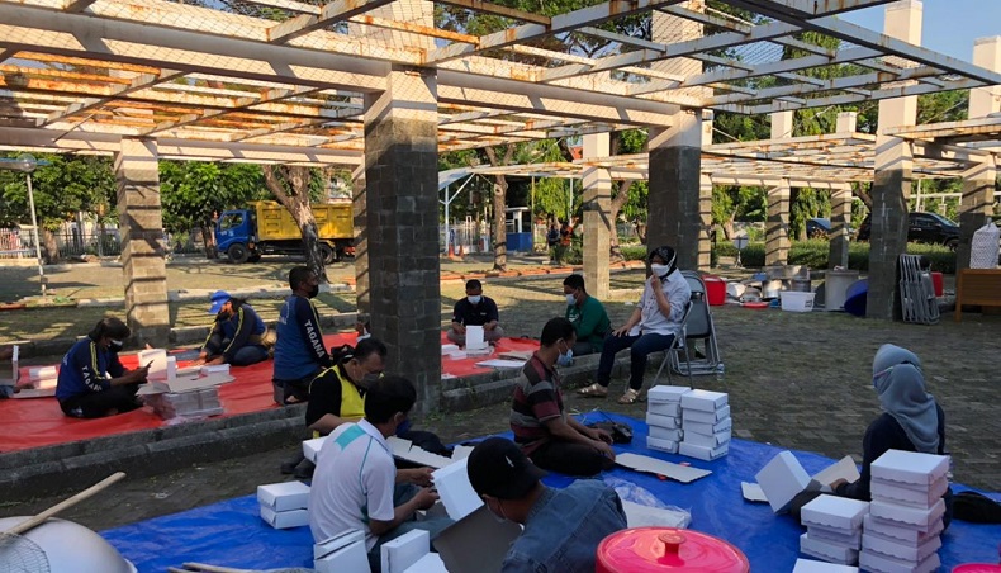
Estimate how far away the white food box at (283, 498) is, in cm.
428.1
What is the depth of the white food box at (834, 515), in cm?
366.4
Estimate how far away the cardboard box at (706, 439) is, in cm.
541.0
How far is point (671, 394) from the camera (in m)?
5.520
